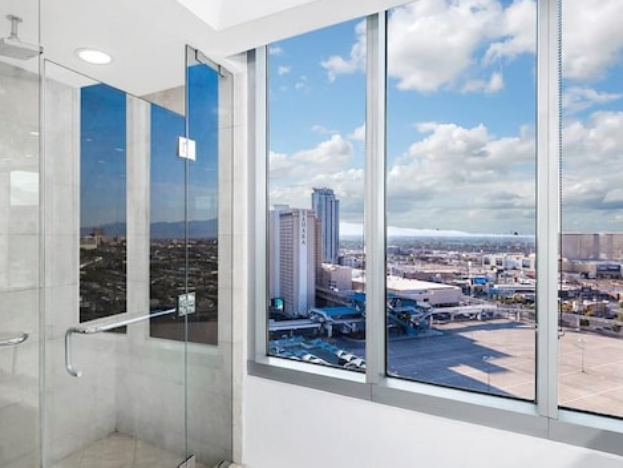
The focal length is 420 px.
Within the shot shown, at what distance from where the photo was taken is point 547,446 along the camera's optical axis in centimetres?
169

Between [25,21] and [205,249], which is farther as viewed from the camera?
[205,249]

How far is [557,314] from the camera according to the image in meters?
1.74

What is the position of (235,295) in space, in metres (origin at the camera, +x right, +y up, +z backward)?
(-0.43, -0.34, -2.28)

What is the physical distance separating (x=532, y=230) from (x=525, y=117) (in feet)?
1.53

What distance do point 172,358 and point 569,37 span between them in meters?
2.17

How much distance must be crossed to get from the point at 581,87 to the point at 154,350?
2.10 m

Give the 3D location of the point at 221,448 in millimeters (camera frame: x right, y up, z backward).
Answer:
(-493, -1157, -2204)

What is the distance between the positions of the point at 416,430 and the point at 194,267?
128 cm

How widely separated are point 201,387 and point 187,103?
145 centimetres

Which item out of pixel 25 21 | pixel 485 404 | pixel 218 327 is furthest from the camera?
pixel 218 327

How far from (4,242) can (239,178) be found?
1151 millimetres

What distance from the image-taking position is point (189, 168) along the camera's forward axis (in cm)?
201

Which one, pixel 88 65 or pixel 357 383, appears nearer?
pixel 88 65

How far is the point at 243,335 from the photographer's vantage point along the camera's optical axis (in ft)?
7.50

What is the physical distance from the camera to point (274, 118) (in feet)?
7.52

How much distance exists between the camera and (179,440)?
78.2 inches

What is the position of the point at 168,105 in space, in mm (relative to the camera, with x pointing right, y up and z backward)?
(-683, 607, -1903)

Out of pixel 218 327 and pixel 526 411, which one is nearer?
pixel 526 411

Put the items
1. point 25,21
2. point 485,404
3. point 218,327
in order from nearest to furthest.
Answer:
point 25,21
point 485,404
point 218,327

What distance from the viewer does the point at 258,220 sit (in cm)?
231

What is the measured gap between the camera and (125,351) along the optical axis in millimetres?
1811

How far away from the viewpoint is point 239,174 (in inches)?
89.4
